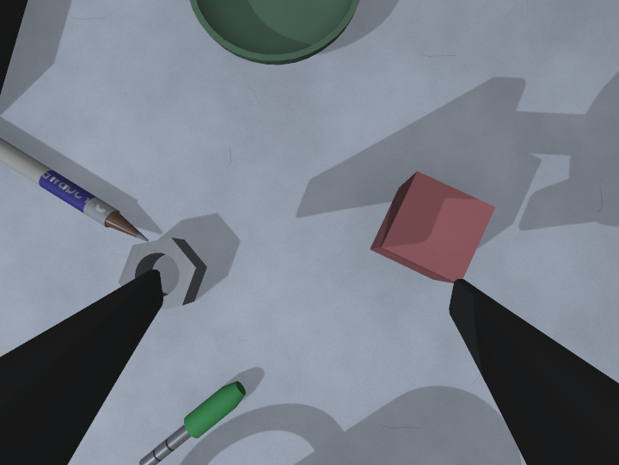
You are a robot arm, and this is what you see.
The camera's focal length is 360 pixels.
From what the wrist cam shows, up or down to be dead-on the cube @ <432, 228>? -> up
In the eye-in-hand camera, how far vertically is the plug from the gripper's approach line, in centimeters? No need to be exact. -> 7 down
What lateral and vertical jog brings the TCP onto the line toward the pen, in centimeters? No need to be exact. -> 12 to the left / 2 up
How far away is the nut from the hand's fingertips, in centimeters? No need to be exact. -> 7
How much should the hand move up or down, in its own frame, to line up with the spot at pixel <187, 126>, in centimeters? No need to be exact. -> 5 up
Question for the scene: gripper goes 1.7 cm ahead in its facing direction — is the spot at pixel <187, 318> still beyond it? -> yes
camera to the plug distance pls
[centimeters] No need to be exact. -> 17
